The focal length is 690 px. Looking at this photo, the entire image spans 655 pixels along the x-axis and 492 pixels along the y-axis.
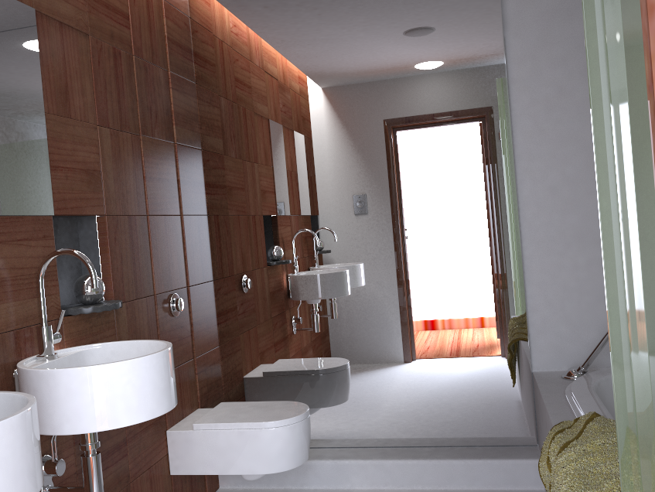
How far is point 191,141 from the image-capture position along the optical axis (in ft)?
10.4

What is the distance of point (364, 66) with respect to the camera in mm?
3115

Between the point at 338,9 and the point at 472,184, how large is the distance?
1006mm

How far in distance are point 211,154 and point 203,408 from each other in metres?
1.19

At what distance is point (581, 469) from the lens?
180 cm

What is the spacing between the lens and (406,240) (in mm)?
3111

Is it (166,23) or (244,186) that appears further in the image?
(244,186)

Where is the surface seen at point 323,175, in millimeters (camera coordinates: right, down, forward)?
(-18, -328, 3176)

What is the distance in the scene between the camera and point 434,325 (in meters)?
3.10

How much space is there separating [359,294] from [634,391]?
195cm

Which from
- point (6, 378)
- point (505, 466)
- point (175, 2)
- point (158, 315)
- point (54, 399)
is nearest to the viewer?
point (54, 399)

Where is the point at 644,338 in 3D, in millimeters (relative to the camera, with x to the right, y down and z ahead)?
(521, 152, 1144)

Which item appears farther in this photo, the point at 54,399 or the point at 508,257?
the point at 508,257

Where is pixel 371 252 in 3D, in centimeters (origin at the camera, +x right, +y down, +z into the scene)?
(20, 3, 315)

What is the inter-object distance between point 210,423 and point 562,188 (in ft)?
5.82

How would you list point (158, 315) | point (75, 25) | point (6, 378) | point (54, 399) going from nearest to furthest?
point (54, 399) < point (6, 378) < point (75, 25) < point (158, 315)

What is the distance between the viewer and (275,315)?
128 inches

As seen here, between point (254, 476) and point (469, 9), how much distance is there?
2.18 meters

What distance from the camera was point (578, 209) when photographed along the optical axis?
297cm

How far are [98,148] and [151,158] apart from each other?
0.40 metres

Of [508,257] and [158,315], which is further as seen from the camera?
[508,257]

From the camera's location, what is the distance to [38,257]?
2.00 m

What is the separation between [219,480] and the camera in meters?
3.18
